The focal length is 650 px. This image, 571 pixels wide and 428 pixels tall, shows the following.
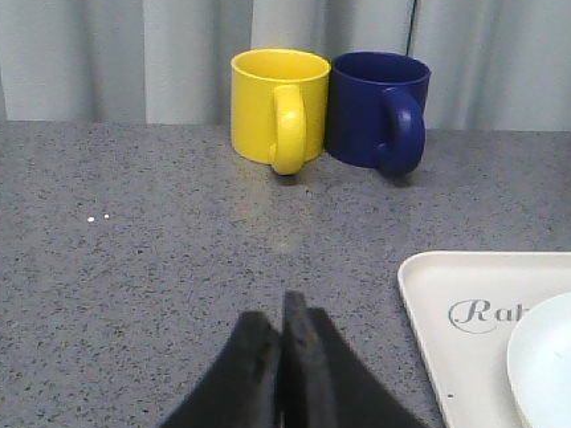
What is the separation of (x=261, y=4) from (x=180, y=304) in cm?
31.8

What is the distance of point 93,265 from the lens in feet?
1.46

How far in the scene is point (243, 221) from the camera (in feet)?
1.65

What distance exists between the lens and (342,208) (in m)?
0.53

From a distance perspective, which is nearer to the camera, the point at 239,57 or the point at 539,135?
the point at 239,57

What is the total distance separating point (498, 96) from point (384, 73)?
0.438ft

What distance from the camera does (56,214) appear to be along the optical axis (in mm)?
501

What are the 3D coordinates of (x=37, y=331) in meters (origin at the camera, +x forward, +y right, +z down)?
(0.386, -0.147, 0.070)

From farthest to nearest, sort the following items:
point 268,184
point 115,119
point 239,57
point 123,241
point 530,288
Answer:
point 115,119 > point 239,57 > point 268,184 > point 123,241 > point 530,288

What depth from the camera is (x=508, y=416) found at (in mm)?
347

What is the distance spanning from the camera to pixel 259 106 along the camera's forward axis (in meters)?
0.56

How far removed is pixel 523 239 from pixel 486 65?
23.5cm

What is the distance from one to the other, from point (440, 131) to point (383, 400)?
61.4 centimetres

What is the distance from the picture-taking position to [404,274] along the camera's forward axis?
17.20 inches

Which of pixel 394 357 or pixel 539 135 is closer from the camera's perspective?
pixel 394 357

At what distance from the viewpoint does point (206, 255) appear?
46.1 cm

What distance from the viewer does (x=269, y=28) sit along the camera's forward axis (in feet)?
2.01

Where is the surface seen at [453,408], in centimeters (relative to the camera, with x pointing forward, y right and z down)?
(34.9, 8.9, 10.3)

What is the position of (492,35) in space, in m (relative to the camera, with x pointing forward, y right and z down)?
(0.646, 0.204, -0.177)

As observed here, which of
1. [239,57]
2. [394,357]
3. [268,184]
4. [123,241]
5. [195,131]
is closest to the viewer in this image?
[394,357]

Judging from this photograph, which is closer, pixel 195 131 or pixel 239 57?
pixel 239 57

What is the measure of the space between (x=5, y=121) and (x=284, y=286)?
37.6 centimetres

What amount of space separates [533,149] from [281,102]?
273 mm
